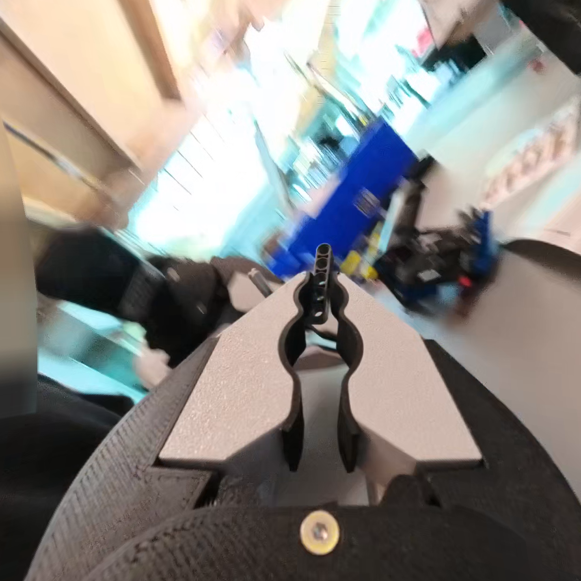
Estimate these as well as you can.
- which nearer pixel 366,158 vs pixel 525,339: pixel 525,339
- distance camera to pixel 468,295 (centimeters): 21.5
- pixel 372,307 or pixel 409,197 in front: pixel 372,307
- depth reading for pixel 9,440 (centimeters): 26.3
- depth to pixel 166,353 (centimeters): 24.2
